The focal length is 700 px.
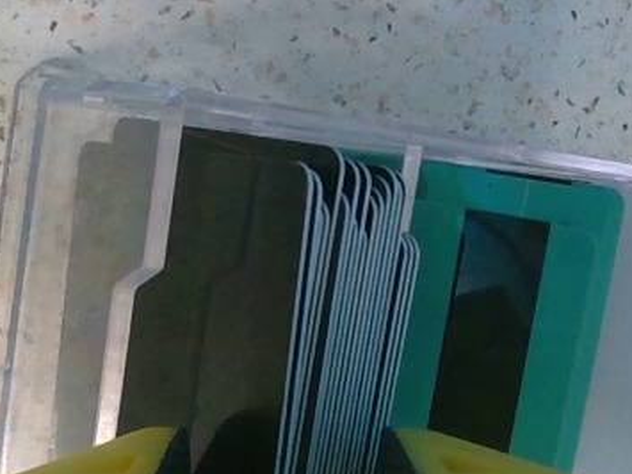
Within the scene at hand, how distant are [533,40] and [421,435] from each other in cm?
11.2

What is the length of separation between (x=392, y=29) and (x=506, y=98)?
0.113 ft

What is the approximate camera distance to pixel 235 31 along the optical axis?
0.135 metres

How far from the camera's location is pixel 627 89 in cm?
18.0

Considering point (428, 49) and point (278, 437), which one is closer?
point (278, 437)

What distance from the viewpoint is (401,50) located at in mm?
151

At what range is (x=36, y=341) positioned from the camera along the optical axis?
0.129 metres

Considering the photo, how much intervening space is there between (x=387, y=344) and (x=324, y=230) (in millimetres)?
20

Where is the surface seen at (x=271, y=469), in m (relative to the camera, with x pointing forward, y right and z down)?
(0.088, -0.006, 0.029)

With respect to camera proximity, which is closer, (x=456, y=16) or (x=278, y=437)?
(x=278, y=437)

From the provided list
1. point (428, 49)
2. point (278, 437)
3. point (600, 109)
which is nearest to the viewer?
point (278, 437)

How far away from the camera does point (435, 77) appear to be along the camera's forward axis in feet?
0.511

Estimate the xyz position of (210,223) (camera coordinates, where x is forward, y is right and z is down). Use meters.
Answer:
(0.092, -0.014, -0.002)

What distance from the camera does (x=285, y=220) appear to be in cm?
8.5

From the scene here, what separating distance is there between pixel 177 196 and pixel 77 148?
0.133 ft

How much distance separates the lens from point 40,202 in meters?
0.125

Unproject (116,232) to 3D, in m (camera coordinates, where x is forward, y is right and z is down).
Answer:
(0.128, -0.037, -0.001)

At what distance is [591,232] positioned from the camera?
0.356 ft

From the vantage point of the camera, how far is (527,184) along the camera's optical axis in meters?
0.106

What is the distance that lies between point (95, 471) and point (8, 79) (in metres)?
0.075

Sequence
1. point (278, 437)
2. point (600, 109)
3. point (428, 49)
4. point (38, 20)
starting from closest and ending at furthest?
point (278, 437), point (38, 20), point (428, 49), point (600, 109)

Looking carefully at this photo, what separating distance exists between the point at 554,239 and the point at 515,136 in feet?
0.218

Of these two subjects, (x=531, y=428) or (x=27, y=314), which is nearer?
(x=531, y=428)
